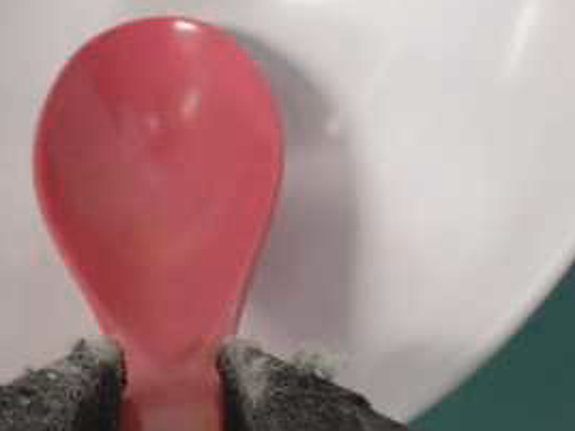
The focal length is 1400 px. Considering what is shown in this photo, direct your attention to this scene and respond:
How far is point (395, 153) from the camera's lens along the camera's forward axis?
0.22 m

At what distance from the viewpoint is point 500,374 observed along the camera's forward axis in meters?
0.24

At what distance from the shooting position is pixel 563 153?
19.5cm

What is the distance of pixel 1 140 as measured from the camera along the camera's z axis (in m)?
0.23

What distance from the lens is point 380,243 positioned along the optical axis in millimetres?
212

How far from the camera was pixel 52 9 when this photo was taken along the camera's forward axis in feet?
0.77

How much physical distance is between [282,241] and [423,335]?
0.120 ft

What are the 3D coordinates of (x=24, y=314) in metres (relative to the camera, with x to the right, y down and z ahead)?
(-0.041, 0.015, 0.216)

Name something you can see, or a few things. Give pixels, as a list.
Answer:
- spoon (161, 181)

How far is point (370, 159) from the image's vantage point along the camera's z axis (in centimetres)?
22.3

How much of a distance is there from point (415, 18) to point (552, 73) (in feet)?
0.10

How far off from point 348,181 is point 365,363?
0.119 feet

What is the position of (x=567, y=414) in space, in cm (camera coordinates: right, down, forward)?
(4.9, 3.5, 24.5)

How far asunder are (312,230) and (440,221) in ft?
0.08

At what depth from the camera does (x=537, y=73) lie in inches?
8.01
